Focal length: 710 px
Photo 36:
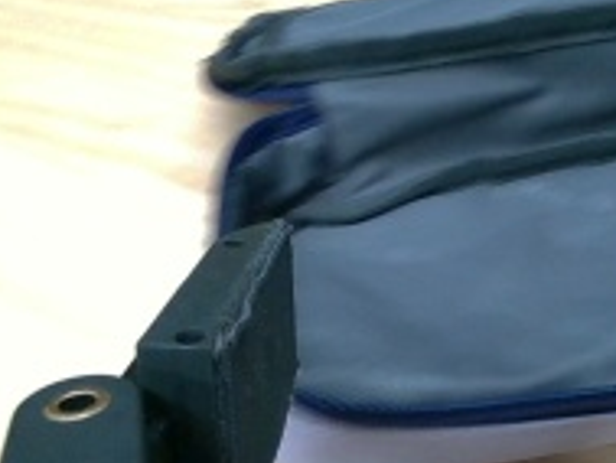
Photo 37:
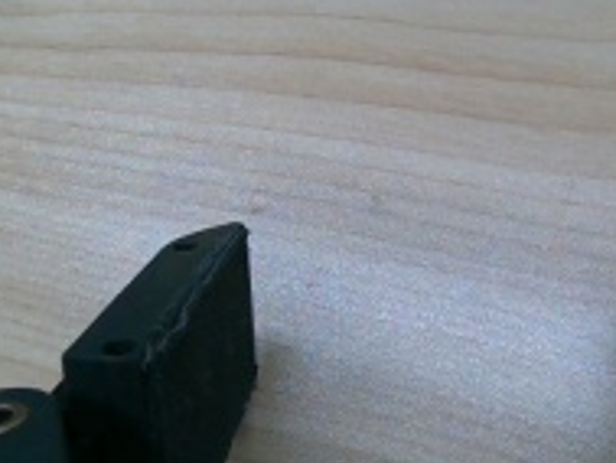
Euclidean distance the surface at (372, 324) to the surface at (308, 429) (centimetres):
1.9
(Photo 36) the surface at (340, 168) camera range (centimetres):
22.6
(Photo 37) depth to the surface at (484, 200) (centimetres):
11.8
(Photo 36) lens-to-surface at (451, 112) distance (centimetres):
21.8
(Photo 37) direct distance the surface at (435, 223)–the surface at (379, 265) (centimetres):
1.2
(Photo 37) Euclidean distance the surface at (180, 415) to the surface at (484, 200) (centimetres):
6.7
